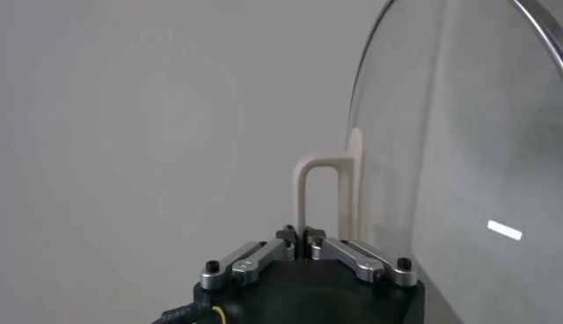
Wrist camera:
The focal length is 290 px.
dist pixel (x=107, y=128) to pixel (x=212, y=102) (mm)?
about 214 millimeters
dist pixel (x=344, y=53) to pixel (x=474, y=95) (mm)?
about 222 millimeters
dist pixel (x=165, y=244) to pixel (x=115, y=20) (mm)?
about 439 millimeters
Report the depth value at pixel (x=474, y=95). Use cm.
about 39.4 centimeters
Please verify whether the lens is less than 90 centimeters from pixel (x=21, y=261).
yes
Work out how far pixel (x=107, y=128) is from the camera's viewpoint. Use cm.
about 55.8 centimeters
